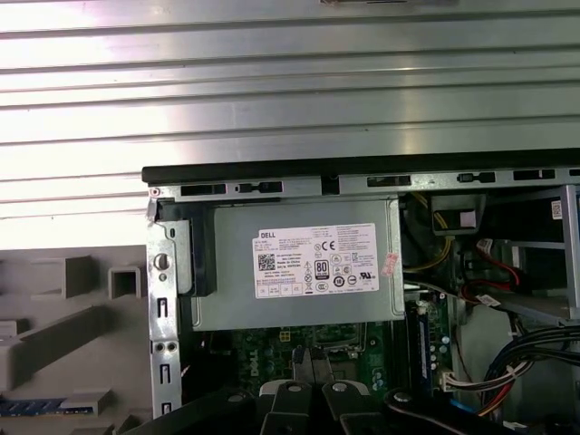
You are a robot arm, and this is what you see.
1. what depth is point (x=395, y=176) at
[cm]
about 21.8 centimeters
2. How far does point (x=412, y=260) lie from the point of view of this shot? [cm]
about 37.7 centimeters
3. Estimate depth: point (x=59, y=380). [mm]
about 366 millimeters
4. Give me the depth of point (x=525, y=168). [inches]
about 8.7 inches
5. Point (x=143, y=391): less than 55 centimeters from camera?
yep
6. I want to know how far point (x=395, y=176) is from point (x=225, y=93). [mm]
about 244 millimeters
